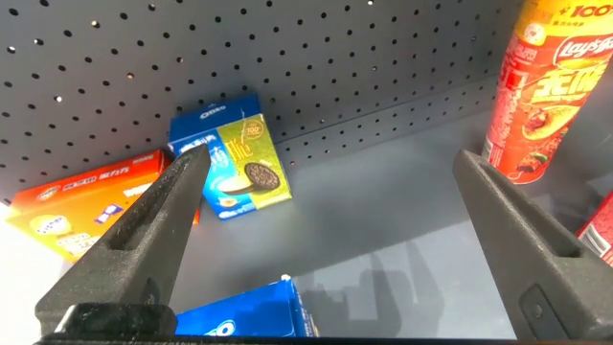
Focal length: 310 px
Prompt: what depth is the surface at x=384, y=25 at
Tell me briefly.
Response: I'd say 335 millimetres.

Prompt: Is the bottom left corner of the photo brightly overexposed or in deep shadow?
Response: Brightly overexposed

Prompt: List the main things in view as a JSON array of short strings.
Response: ["blue and green cookie box", "orange and red box", "blue box", "red and orange chip canister", "red item at the right edge", "grey perforated panel", "grey shelf", "gripper fingers"]

Prompt: ok so the surface at x=582, y=262 and the surface at x=553, y=71, which one is further away from the camera in this shot
Tell me briefly.
Response: The surface at x=553, y=71, it's more distant.

Prompt: is the blue-green box at pixel x=239, y=157 closer than 210 millimetres to the camera
(yes/no)
Response: no

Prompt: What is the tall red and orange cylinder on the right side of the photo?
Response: It is a canister of Lay's chips.

